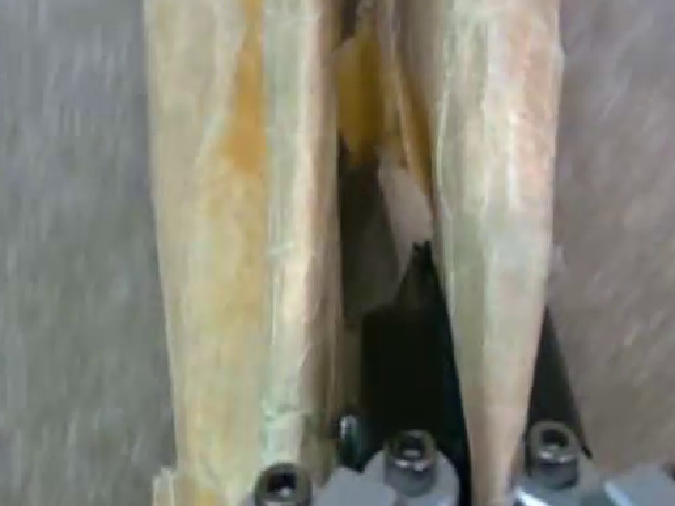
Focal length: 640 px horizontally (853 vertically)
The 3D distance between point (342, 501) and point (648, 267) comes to 9.5 centimeters.
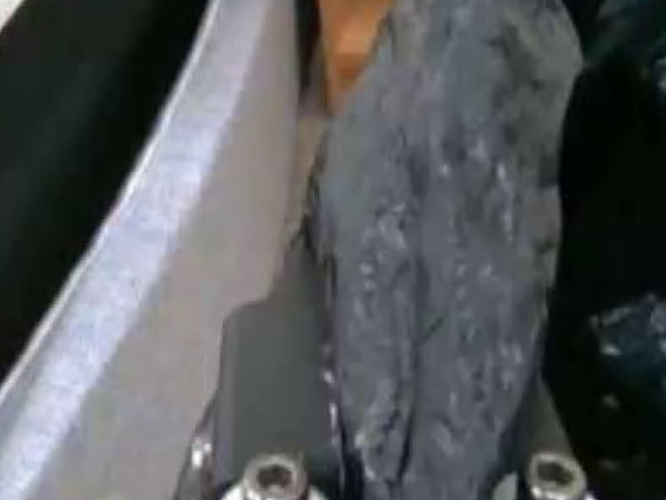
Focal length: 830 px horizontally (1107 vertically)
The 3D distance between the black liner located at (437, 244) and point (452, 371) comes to 1.4 centimeters.
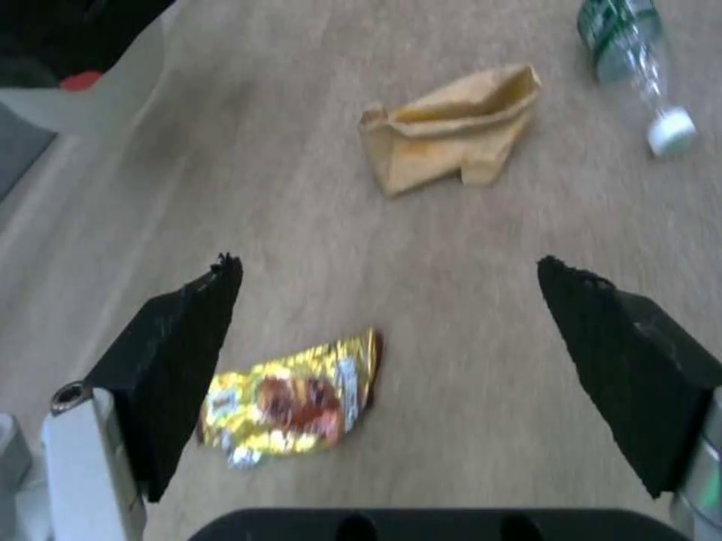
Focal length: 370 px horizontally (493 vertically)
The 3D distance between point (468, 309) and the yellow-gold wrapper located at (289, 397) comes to 18.9 centimeters.
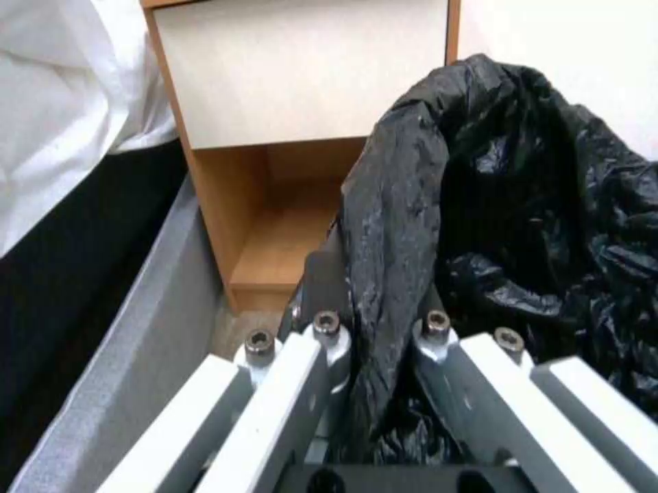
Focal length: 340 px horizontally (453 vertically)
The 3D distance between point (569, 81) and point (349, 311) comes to 44.9 centimeters.
